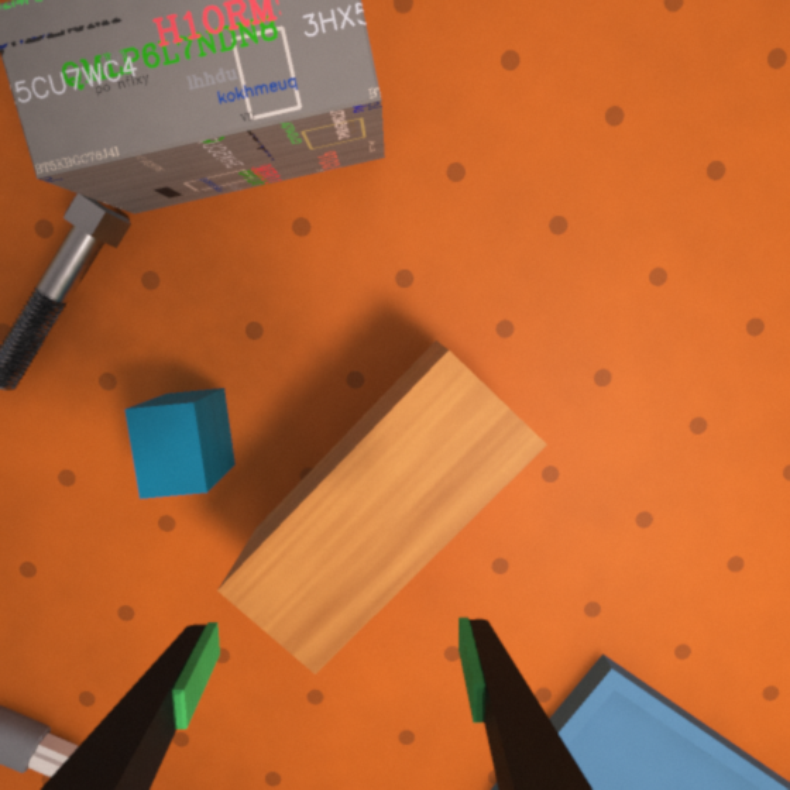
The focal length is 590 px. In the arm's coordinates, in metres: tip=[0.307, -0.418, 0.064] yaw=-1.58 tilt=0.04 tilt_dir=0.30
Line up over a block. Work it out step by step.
Block: at (378, 507)
Spot straight below the gripper: (359, 514)
Gap right in the picture ≈ 0.006 m
Gap up in the picture ≈ 0.002 m
Picture right, in the arm's axes = (cos(yaw), sin(yaw)) = (cos(-1.58), sin(-1.58)) = (-0.009, -1.000)
Picture up, in the arm's axes = (-sin(yaw), cos(yaw)) = (1.000, -0.009)
Move = gap right × picture right + gap up × picture up = 0.006 × (-0.009, -1.000) + 0.002 × (1.000, -0.009) = (0.002, -0.006) m
Target = tip + move = (0.307, -0.418) + (0.002, -0.006) = (0.309, -0.424) m
Distance to move = √(0.002² + (-0.006)²) = 0.006 m
Already lined up (within 0.02 m)? 0.006 < 0.02, so yes
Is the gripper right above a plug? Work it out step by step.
Plug: at (30, 744)
Spot straight below the gripper: (359, 514)
Gap right in the picture ≈ -0.137 m
Gap up in the picture ≈ -0.110 m
Picture right, in the arm's axes = (cos(yaw), sin(yaw)) = (cos(-1.58), sin(-1.58)) = (-0.009, -1.000)
Picture up, in the arm's axes = (-sin(yaw), cos(yaw)) = (1.000, -0.009)
Move = gap right × picture right + gap up × picture up = -0.137 × (-0.009, -1.000) + (-0.110) × (1.000, -0.009) = (-0.109, 0.138) m
Target = tip + move = (0.307, -0.418) + (-0.109, 0.138) = (0.198, -0.280) m
Distance to move = √((-0.109)² + 0.138²) = 0.176 m
Lined up (within 0.02 m)? 0.176 ≥ 0.02, so no
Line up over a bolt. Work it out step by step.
Bolt: at (59, 282)
Spot straight below the gripper: (359, 514)
Gap right in the picture ≈ -0.108 m
Gap up in the picture ≈ 0.072 m
Picture right, in the arm's axes = (cos(yaw), sin(yaw)) = (cos(-1.58), sin(-1.58)) = (-0.009, -1.000)
Picture up, in the arm's axes = (-sin(yaw), cos(yaw)) = (1.000, -0.009)
Move = gap right × picture right + gap up × picture up = -0.108 × (-0.009, -1.000) + 0.072 × (1.000, -0.009) = (0.073, 0.107) m
Target = tip + move = (0.307, -0.418) + (0.073, 0.107) = (0.380, -0.311) m
Distance to move = √(0.073² + 0.107²) = 0.130 m
Already lined up (within 0.02 m)? 0.130 ≥ 0.02, so no
